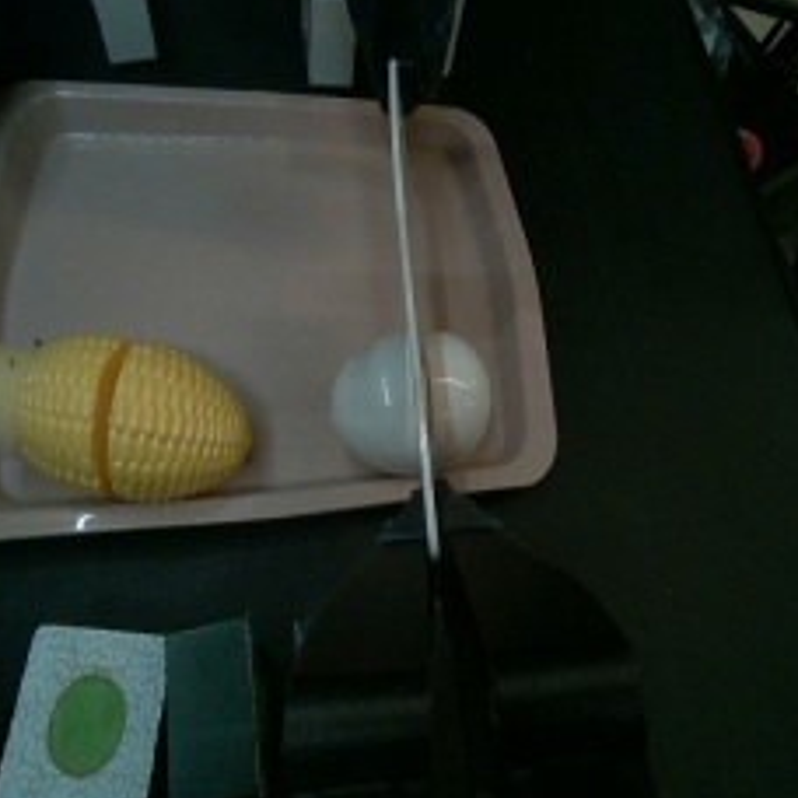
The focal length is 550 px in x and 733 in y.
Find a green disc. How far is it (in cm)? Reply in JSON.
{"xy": [120, 719], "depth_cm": 12.2}
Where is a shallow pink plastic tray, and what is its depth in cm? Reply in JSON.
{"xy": [288, 145], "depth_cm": 22.3}
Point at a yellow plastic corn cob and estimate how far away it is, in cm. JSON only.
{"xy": [117, 418], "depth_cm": 13.9}
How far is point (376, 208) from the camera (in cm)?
22.2
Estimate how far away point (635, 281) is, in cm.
24.1
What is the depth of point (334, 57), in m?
0.236
